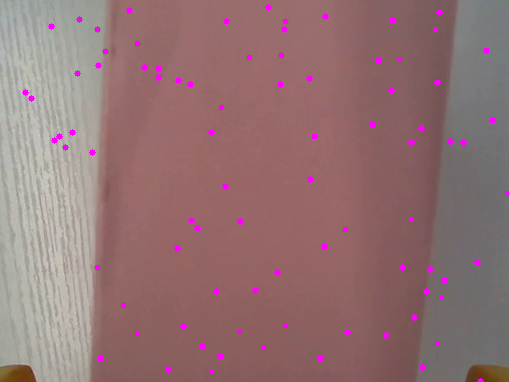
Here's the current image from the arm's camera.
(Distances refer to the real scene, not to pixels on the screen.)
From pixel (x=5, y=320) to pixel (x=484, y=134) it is 18.5 cm.
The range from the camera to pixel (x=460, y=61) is 15.1 cm.
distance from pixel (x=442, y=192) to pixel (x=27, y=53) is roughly 15.3 cm
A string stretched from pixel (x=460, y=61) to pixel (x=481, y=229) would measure 5.9 cm.
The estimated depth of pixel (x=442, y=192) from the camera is 15.1 cm.
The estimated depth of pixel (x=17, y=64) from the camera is 15.2 cm.
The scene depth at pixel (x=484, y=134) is 15.2 cm.
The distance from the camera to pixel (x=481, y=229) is 15.2 cm.
